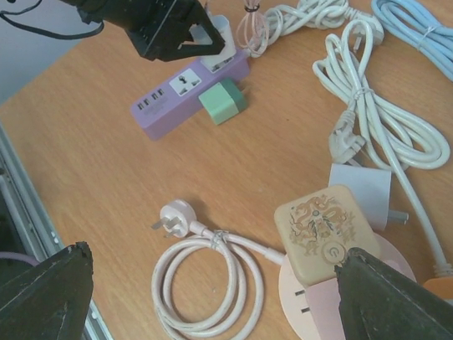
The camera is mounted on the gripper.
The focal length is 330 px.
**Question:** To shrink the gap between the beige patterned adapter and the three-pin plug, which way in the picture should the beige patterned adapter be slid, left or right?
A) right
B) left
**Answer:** B)

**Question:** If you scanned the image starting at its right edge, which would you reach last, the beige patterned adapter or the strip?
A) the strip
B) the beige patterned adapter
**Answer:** A)

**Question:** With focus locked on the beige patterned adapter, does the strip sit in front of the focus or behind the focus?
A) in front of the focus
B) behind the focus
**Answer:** B)

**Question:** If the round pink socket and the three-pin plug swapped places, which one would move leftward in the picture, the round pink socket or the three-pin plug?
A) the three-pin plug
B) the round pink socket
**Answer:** B)

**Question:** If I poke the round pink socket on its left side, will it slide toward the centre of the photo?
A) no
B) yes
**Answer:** A)

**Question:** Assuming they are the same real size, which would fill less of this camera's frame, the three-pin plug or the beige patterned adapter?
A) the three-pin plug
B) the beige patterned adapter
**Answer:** A)

